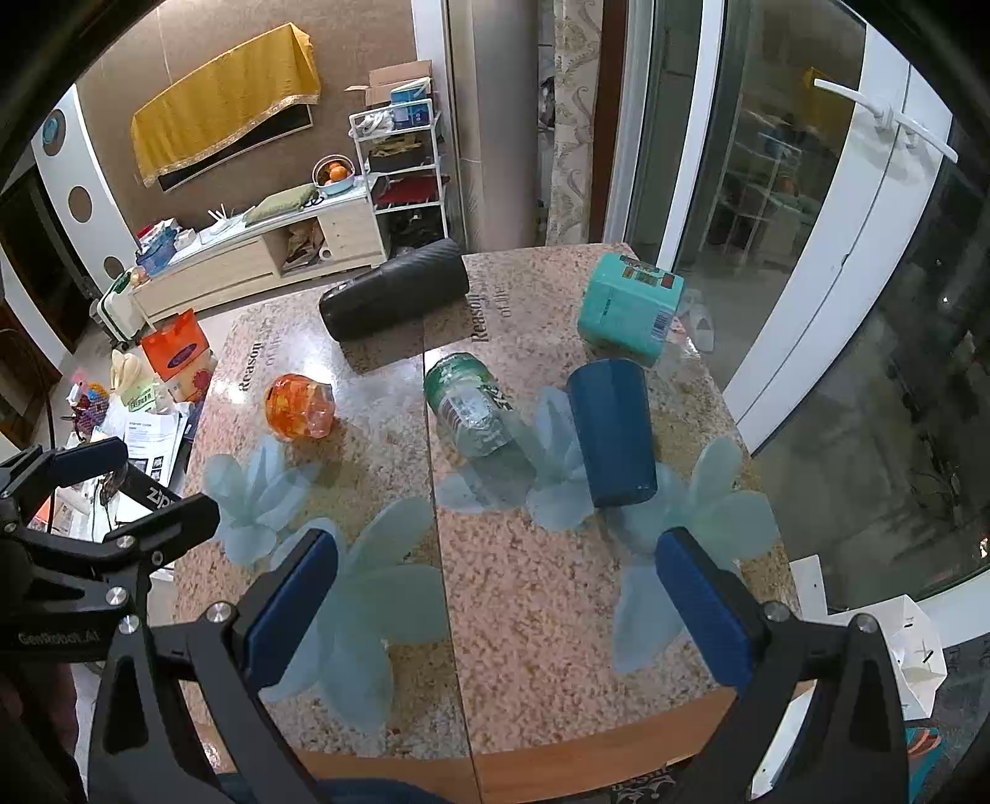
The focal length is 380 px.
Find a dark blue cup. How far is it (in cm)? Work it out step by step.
Position in the image: (606, 392)
Endpoints: (578, 437), (651, 426)
Span in the image = sqrt((651 - 578)**2 + (437 - 426)**2) = 74 px
Physical span ~ 6.4 cm
Distance from the camera = focal length * physical span / span in the image = 380 * 6.4 / 74 = 32.9 cm
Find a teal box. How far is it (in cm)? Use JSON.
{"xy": [630, 297], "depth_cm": 33.9}
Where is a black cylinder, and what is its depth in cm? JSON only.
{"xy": [427, 277], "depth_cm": 41.2}
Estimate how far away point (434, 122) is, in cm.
112.2
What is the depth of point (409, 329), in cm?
45.3
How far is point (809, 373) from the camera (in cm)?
52.3
